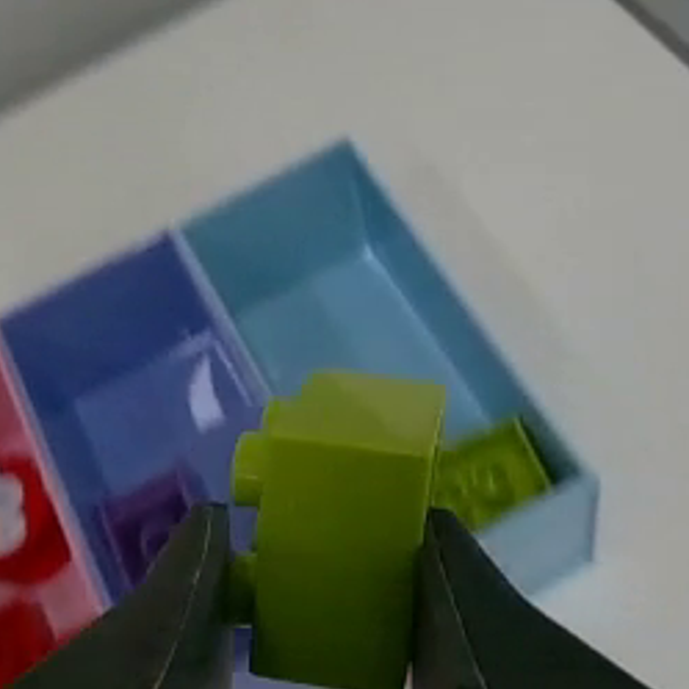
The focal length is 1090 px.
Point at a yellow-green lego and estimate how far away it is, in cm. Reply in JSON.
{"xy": [333, 474], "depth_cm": 12.4}
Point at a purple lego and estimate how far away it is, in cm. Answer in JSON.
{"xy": [142, 516], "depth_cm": 37.5}
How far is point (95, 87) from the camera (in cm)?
54.9
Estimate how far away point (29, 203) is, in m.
0.517
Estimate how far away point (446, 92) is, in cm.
50.3
